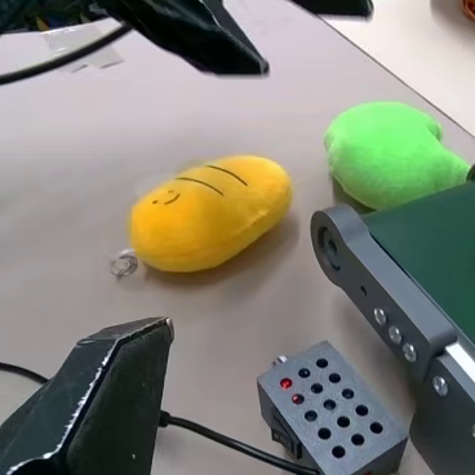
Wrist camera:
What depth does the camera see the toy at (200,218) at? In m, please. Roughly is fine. 0.29 metres
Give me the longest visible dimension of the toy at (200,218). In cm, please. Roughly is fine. 11 centimetres
